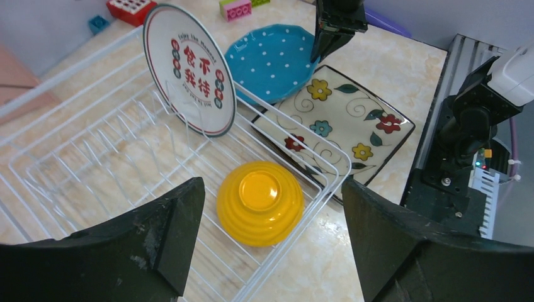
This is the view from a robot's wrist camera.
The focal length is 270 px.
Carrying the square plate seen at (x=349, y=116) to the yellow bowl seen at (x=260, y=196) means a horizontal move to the left in the frame.
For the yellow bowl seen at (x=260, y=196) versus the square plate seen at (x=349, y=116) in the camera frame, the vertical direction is down.
